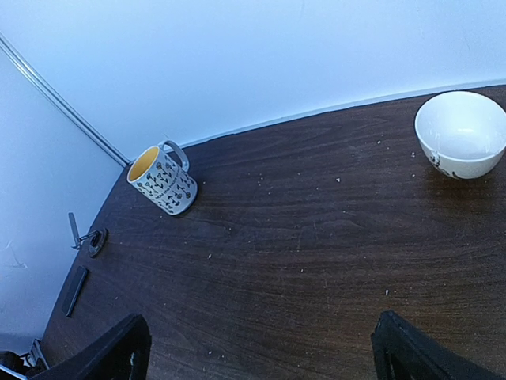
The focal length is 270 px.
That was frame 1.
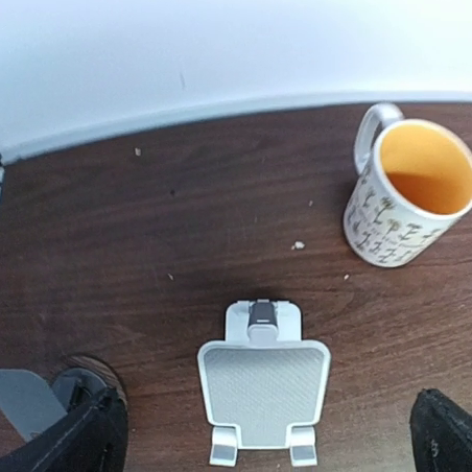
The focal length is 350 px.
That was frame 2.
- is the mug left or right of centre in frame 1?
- Left
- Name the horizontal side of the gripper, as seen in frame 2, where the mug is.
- Right
